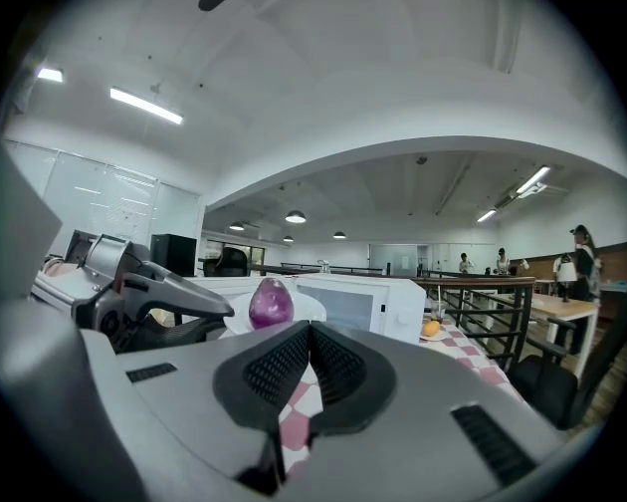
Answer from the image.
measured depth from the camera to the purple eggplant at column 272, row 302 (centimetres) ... 14
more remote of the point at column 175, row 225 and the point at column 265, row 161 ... point at column 175, row 225
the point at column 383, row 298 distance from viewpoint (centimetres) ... 41
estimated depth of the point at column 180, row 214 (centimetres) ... 245
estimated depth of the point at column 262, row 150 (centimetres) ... 204
